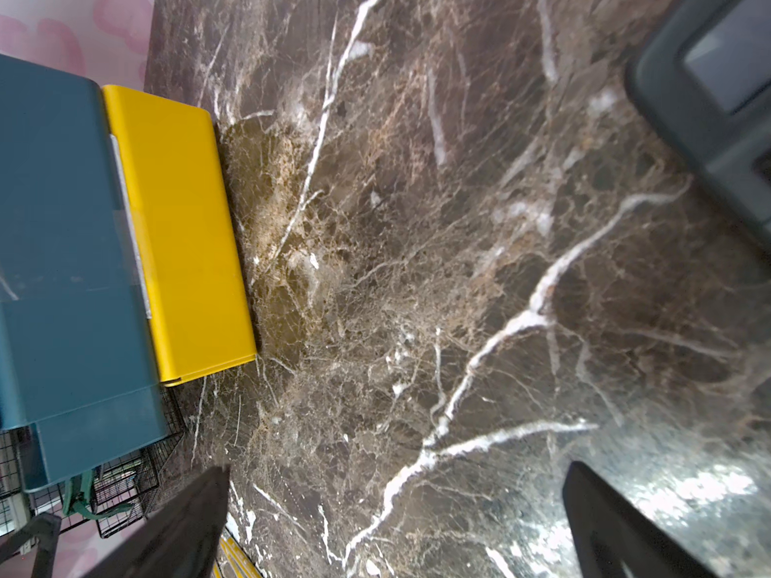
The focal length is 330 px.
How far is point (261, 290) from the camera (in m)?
0.28
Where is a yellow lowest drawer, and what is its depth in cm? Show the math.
Location: (200, 321)
Opposite edges: (155, 96), (210, 373)
Span in the image = sqrt((210 - 155)^2 + (373 - 96)^2) = 282 px
Real span ≈ 20.5 cm
Depth = focal length * real span / span in the image = 330 * 20.5 / 282 = 24.0 cm
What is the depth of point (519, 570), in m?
0.17
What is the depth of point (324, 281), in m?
0.23
